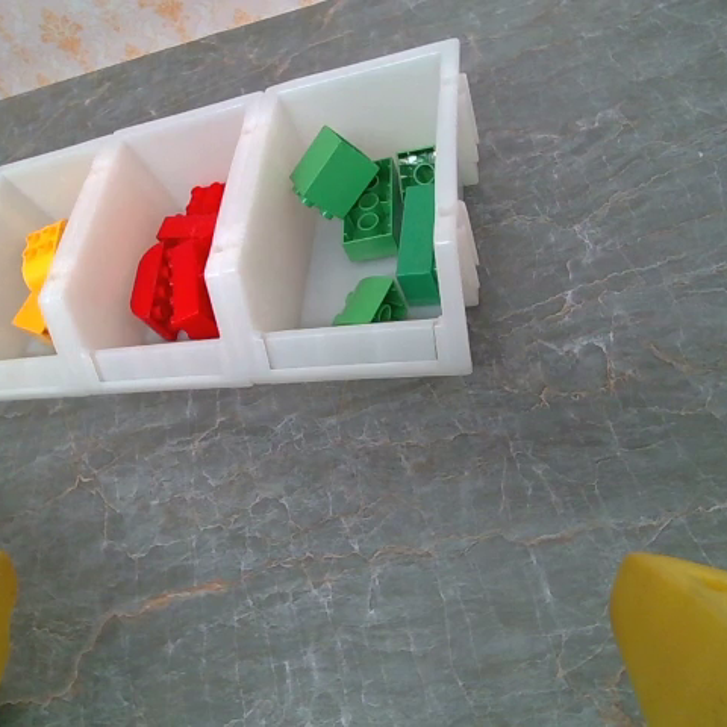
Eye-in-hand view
Q1. Work out how far left or right the containers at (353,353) is from the claw. Use a full sentence.
A1. For the fingers to line up with the containers, the hand should shift 0.020m right.

